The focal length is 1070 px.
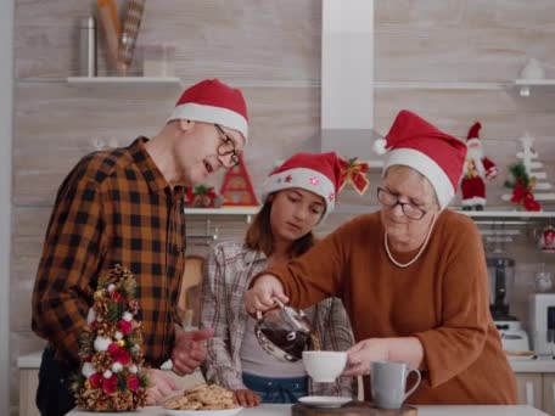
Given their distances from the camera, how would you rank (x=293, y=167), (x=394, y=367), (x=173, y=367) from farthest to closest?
(x=293, y=167) > (x=173, y=367) > (x=394, y=367)

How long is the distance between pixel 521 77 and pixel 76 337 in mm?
3047

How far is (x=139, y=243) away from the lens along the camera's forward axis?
92.1 inches

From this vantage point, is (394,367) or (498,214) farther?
(498,214)

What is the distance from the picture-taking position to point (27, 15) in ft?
15.9

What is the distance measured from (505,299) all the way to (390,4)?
1.42 metres

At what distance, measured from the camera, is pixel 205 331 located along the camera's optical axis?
7.86 ft

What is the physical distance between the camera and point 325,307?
2.76 m

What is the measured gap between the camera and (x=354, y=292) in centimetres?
236

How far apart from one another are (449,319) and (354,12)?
265 centimetres

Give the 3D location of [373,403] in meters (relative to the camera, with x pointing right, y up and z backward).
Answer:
(0.18, -0.37, -2.05)

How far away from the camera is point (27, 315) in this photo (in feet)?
15.8

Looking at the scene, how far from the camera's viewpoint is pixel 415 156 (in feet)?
7.57

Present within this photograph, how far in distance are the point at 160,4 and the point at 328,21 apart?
0.77 m

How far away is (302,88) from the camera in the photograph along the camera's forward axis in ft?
15.8

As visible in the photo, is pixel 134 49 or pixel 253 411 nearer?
pixel 253 411

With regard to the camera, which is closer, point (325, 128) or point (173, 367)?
point (173, 367)

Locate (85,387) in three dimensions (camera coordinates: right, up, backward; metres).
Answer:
(-0.37, -0.35, -2.08)

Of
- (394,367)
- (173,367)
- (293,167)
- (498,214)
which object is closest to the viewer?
(394,367)

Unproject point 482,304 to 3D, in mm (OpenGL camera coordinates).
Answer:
(434, -205, -2262)

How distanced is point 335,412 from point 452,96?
3.06 m

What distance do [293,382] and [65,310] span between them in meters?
0.75

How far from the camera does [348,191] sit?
480 centimetres
